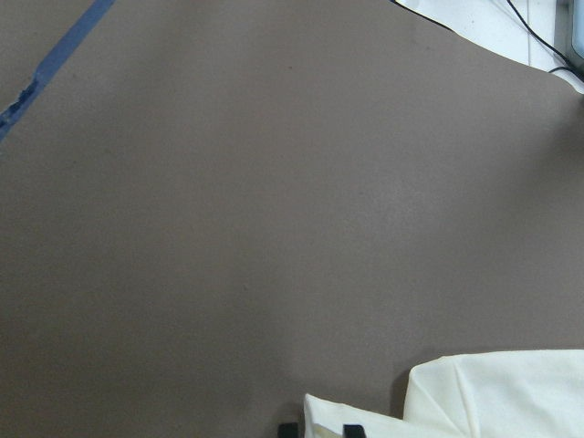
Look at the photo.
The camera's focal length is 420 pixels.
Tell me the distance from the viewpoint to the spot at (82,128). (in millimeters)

222

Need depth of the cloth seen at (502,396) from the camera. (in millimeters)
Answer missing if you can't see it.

223

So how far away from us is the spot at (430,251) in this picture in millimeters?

252

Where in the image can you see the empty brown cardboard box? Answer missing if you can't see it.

missing

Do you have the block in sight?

no

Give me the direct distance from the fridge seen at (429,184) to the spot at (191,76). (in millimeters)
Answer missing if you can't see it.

missing

